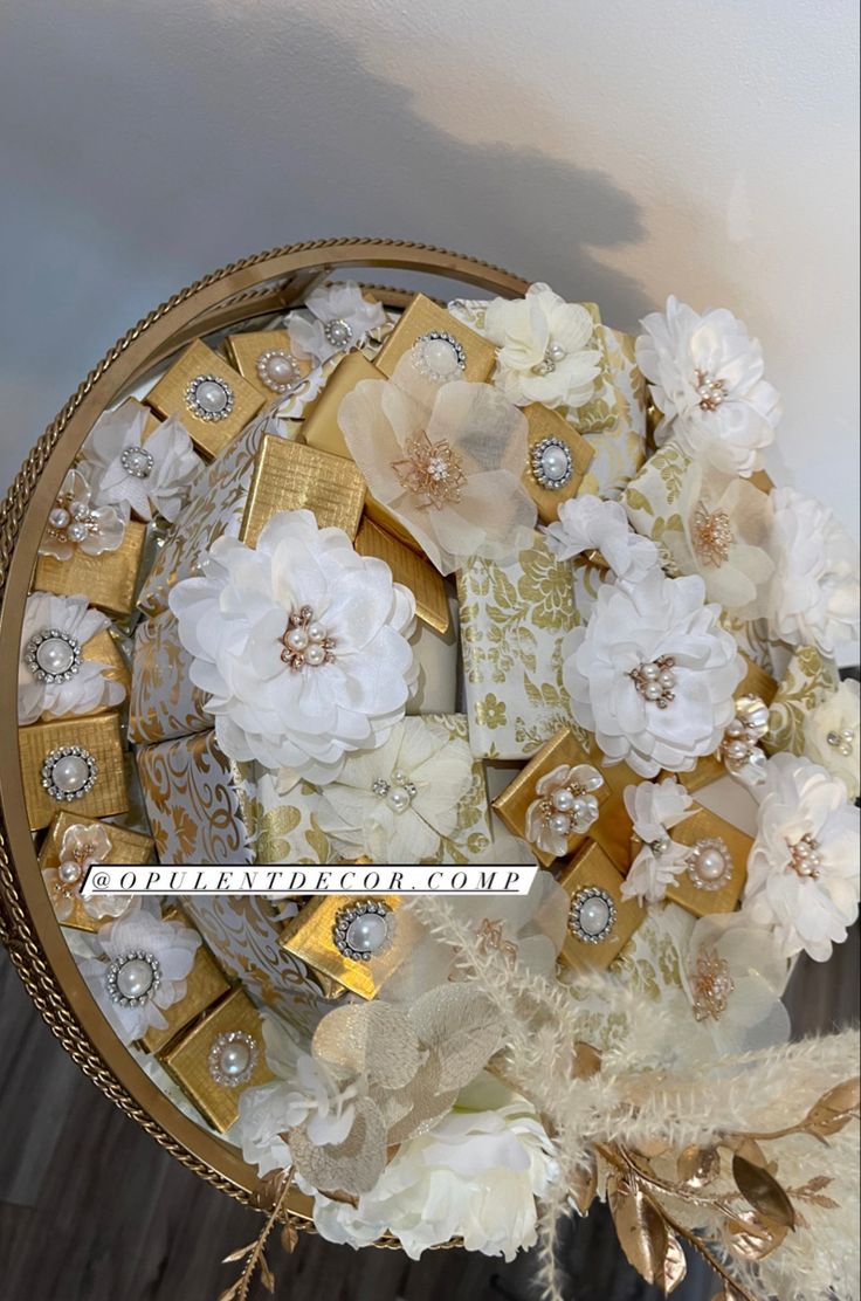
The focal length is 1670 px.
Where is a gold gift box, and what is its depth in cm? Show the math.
Position in the image: (198, 1059)
Endpoints: (201, 1114), (236, 989)
Apparent size = sqrt((236 - 201)**2 + (1114 - 989)**2) = 130 px
Real size ~ 4.7 cm
Distance from the camera = focal length * real size / apparent size = 1670 * 4.7 / 130 = 60.4 cm
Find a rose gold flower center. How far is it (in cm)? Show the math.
Position in the image: (710, 985)
Endpoints: (710, 1018), (713, 949)
Apparent size = sqrt((713 - 710)**2 + (1018 - 949)**2) = 69 px
Real size ~ 2.6 cm
Distance from the camera = focal length * real size / apparent size = 1670 * 2.6 / 69 = 62.9 cm
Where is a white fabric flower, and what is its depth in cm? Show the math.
Position in the image: (298, 646)
Endpoints: (259, 538), (342, 763)
Apparent size = sqrt((342 - 259)**2 + (763 - 538)**2) = 240 px
Real size ~ 7.7 cm
Distance from the camera = focal length * real size / apparent size = 1670 * 7.7 / 240 = 53.6 cm
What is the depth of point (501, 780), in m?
0.58
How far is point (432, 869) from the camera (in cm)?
55.5
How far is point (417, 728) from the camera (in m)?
0.56
